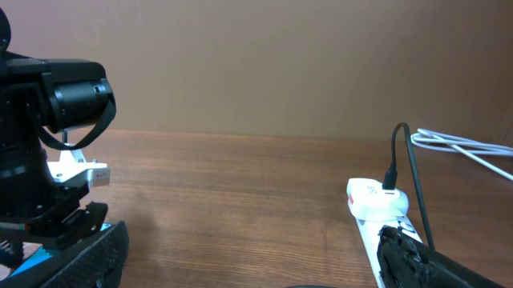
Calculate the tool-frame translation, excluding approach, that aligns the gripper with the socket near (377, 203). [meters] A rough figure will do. To center the socket near (377, 203) on the tool axis, the gripper moves 0.15 meters to the right and 0.13 meters down.
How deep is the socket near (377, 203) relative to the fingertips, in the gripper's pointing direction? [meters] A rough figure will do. 0.19 meters in the pointing direction.
